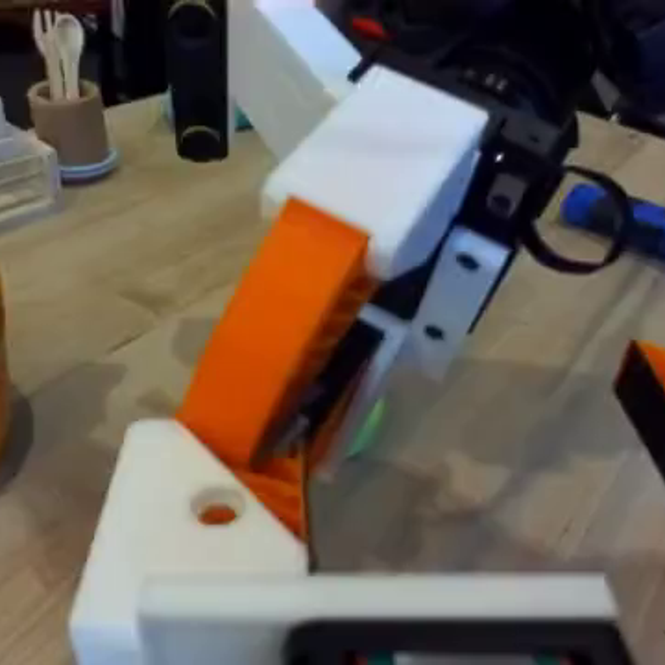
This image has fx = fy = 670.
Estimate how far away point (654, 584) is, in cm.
33.2
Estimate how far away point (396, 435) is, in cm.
39.3
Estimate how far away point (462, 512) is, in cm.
35.4
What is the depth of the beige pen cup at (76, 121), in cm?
55.5
